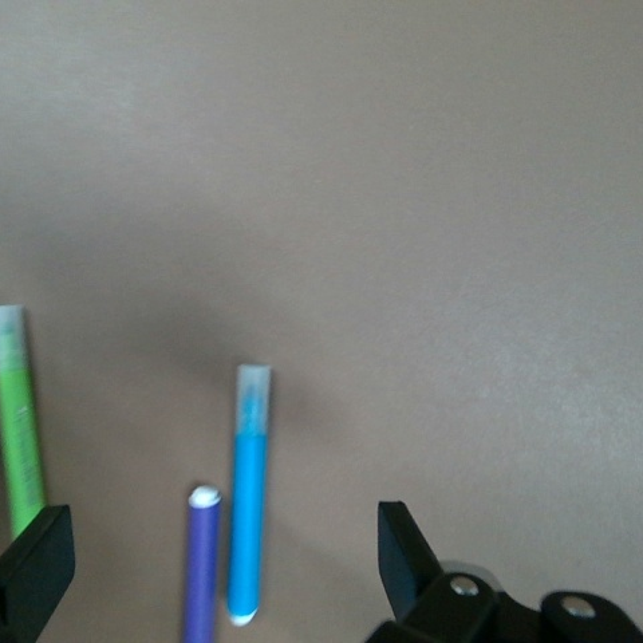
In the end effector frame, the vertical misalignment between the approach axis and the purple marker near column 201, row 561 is 7 cm down.
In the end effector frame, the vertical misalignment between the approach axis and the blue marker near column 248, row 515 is 5 cm down.
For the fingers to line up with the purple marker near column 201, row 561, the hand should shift 2 cm left.
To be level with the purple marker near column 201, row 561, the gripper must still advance 9 cm.
